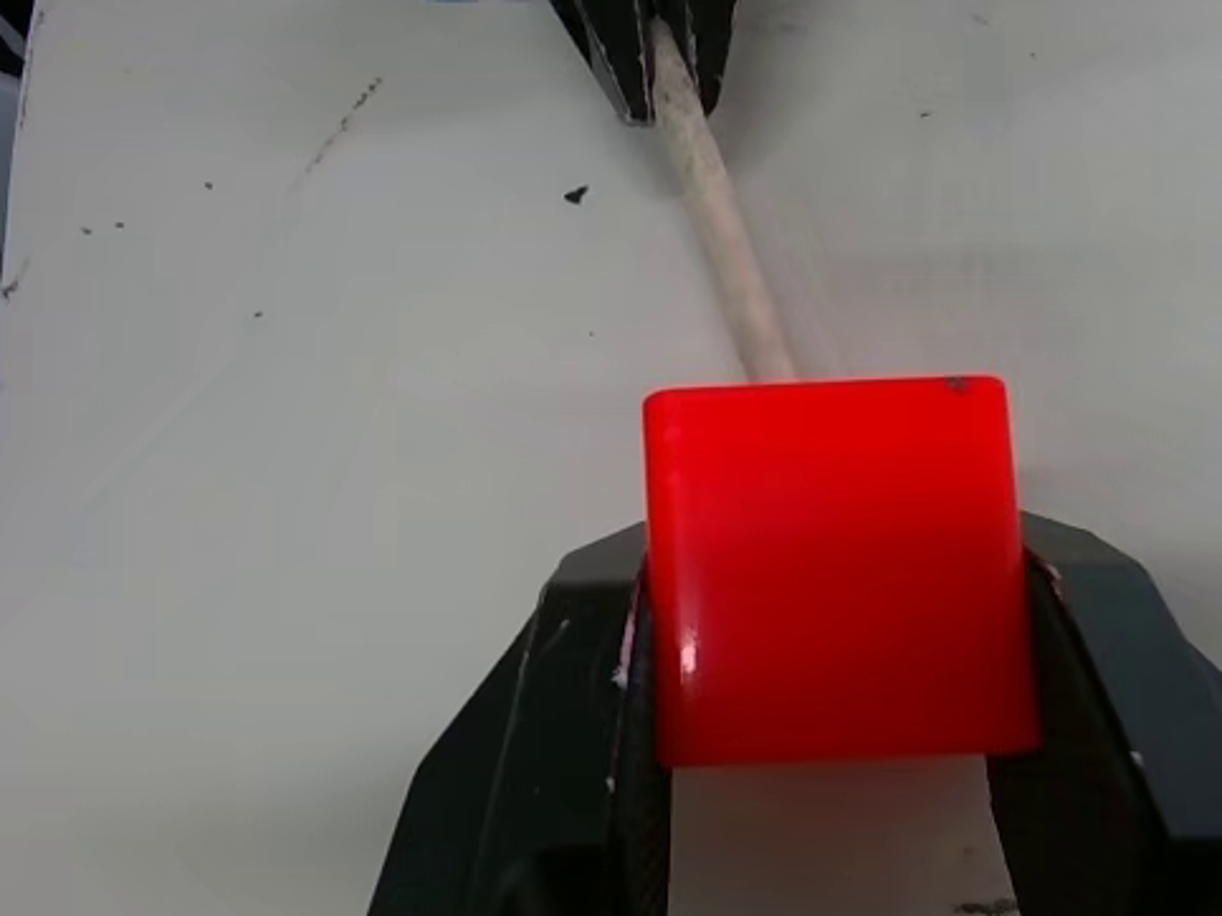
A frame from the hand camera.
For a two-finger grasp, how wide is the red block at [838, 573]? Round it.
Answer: The red block at [838, 573]: about 3 cm.
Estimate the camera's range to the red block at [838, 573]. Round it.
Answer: Around 8 cm.
